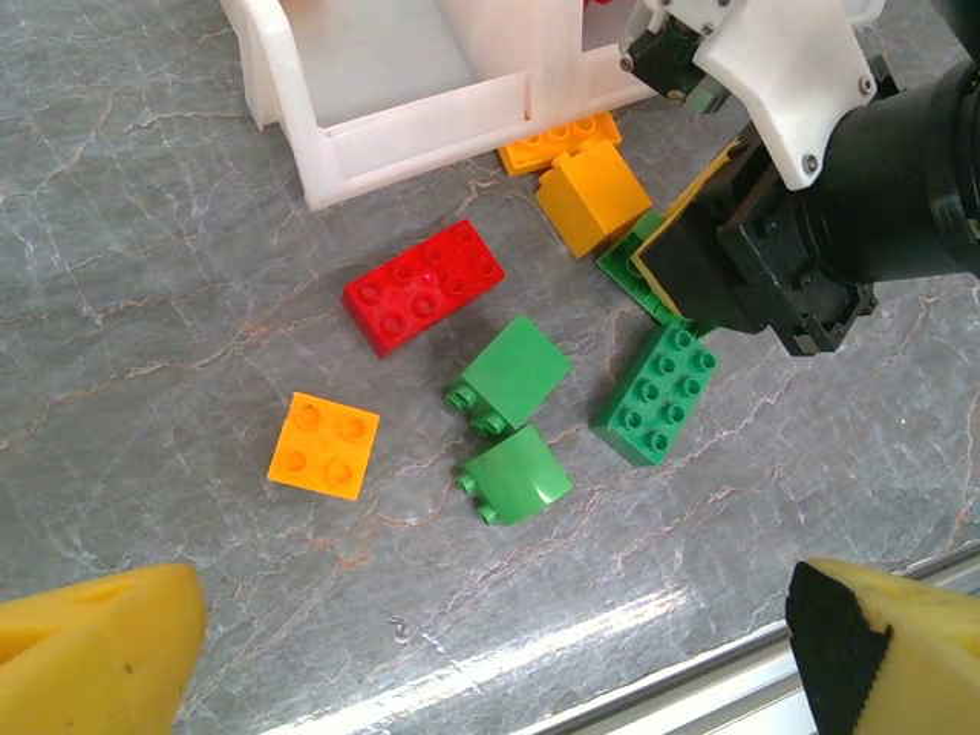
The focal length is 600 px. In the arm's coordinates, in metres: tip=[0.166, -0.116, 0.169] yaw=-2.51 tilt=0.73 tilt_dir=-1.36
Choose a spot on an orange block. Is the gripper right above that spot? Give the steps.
Orange block: pixel (322, 455)
Going straight down, the gripper lands at: (362, 532)
Gap right in the picture ≈ -0.020 m
Gap up in the picture ≈ 0.028 m
Picture right, in the arm's axes = (cos(yaw), sin(yaw)) = (cos(-2.51), sin(-2.51)) = (-0.807, -0.590)
Picture up, in the arm's axes = (-sin(yaw), cos(yaw)) = (0.590, -0.807)
Move = gap right × picture right + gap up × picture up = -0.020 × (-0.807, -0.590) + 0.028 × (0.590, -0.807) = (0.033, -0.011) m
Target = tip + move = (0.166, -0.116) + (0.033, -0.011) = (0.199, -0.127) m
Distance to move = √(0.033² + (-0.011)²) = 0.035 m
Lined up (within 0.02 m)? 0.035 ≥ 0.02, so no
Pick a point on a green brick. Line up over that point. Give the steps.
Green brick: pixel (651, 405)
Going straight down, the gripper lands at: (362, 532)
Gap right in the picture ≈ 0.126 m
Gap up in the picture ≈ 0.053 m
Picture right, in the arm's axes = (cos(yaw), sin(yaw)) = (cos(-2.51), sin(-2.51)) = (-0.807, -0.590)
Picture up, in the arm's axes = (-sin(yaw), cos(yaw)) = (0.590, -0.807)
Move = gap right × picture right + gap up × picture up = 0.126 × (-0.807, -0.590) + 0.053 × (0.590, -0.807) = (-0.070, -0.117) m
Target = tip + move = (0.166, -0.116) + (-0.070, -0.117) = (0.096, -0.233) m
Distance to move = √((-0.070)² + (-0.117)²) = 0.136 m
Lined up before the move (within 0.02 m)? 0.136 ≥ 0.02, so no
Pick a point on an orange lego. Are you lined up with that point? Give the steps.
Orange lego: pixel (532, 153)
Going straight down, the gripper lands at: (362, 532)
Gap right in the picture ≈ 0.075 m
Gap up in the picture ≈ 0.175 m
Picture right, in the arm's axes = (cos(yaw), sin(yaw)) = (cos(-2.51), sin(-2.51)) = (-0.807, -0.590)
Picture up, in the arm's axes = (-sin(yaw), cos(yaw)) = (0.590, -0.807)
Move = gap right × picture right + gap up × picture up = 0.075 × (-0.807, -0.590) + 0.175 × (0.590, -0.807) = (0.043, -0.185) m
Target = tip + move = (0.166, -0.116) + (0.043, -0.185) = (0.209, -0.301) m
Distance to move = √(0.043² + (-0.185)²) = 0.190 m
Lined up (within 0.02 m)? 0.190 ≥ 0.02, so no
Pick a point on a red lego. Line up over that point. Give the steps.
Red lego: pixel (437, 276)
Going straight down, the gripper lands at: (362, 532)
Gap right in the picture ≈ 0.026 m
Gap up in the picture ≈ 0.105 m
Picture right, in the arm's axes = (cos(yaw), sin(yaw)) = (cos(-2.51), sin(-2.51)) = (-0.807, -0.590)
Picture up, in the arm's axes = (-sin(yaw), cos(yaw)) = (0.590, -0.807)
Move = gap right × picture right + gap up × picture up = 0.026 × (-0.807, -0.590) + 0.105 × (0.590, -0.807) = (0.041, -0.100) m
Target = tip + move = (0.166, -0.116) + (0.041, -0.100) = (0.207, -0.216) m
Distance to move = √(0.041² + (-0.100)²) = 0.108 m
Lined up before the move (within 0.02 m)? 0.108 ≥ 0.02, so no
